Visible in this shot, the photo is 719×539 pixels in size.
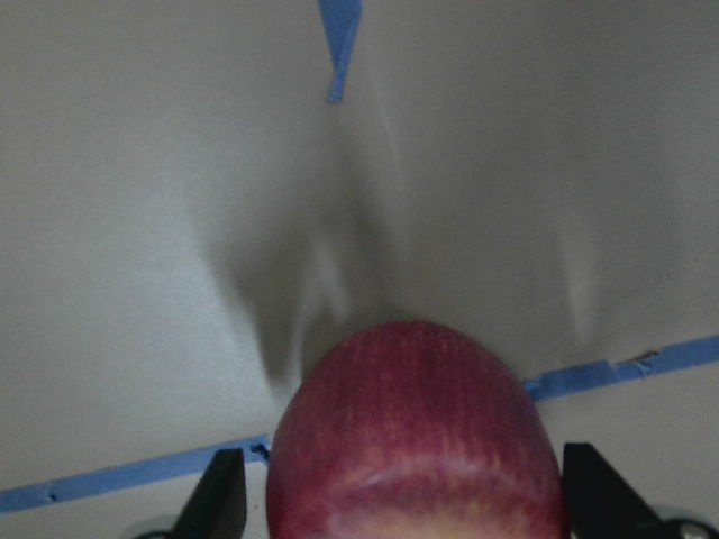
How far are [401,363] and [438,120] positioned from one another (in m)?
0.062

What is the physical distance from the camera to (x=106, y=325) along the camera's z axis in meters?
0.154

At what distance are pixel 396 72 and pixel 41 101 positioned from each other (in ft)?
0.295

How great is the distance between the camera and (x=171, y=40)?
12.6 centimetres

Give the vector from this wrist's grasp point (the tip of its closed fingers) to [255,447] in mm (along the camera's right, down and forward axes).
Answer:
(-47, 0, 11)

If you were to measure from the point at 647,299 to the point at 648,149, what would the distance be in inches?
1.73

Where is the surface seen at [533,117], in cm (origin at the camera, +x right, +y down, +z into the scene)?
(4.2, -3.8, 13.2)

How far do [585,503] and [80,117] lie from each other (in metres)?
0.161

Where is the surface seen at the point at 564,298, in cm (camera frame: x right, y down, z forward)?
(5.8, 0.9, 15.1)

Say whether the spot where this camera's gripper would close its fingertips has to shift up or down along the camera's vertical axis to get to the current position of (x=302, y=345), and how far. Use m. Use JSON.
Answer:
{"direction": "up", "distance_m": 0.036}

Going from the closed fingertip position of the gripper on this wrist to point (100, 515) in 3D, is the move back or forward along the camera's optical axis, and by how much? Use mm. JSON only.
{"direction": "forward", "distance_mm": 23}

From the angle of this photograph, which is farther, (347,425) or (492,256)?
(492,256)

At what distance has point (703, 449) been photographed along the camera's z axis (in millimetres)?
172

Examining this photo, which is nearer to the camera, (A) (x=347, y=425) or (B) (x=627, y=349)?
(A) (x=347, y=425)

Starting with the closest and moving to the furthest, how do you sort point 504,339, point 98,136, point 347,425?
point 347,425 < point 98,136 < point 504,339

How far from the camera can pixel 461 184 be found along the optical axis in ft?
0.455

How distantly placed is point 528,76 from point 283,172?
0.066 m

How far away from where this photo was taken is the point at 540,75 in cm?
12.8

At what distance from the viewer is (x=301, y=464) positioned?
4.42 inches

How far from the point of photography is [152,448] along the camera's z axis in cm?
17.1

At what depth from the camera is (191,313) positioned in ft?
0.501

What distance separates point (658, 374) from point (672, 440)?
28 millimetres

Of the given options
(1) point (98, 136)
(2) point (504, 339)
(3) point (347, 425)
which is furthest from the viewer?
(2) point (504, 339)

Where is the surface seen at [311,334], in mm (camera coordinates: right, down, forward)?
(-16, 20, 155)

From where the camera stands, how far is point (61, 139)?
134 millimetres

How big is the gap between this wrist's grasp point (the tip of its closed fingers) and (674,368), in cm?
8.9

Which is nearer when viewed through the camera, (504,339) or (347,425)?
(347,425)
